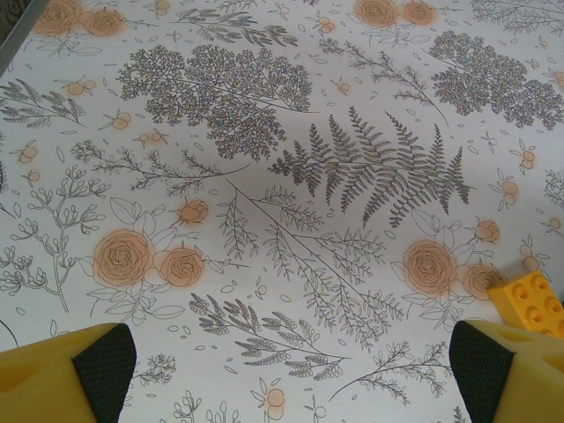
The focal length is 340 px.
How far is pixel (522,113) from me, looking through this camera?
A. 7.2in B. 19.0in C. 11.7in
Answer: C
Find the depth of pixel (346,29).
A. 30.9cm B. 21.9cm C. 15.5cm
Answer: A
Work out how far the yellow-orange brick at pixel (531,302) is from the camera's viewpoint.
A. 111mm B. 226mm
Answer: B
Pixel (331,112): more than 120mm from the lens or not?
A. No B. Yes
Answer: B
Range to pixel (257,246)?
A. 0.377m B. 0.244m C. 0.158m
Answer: B
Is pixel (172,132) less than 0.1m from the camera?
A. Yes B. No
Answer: B
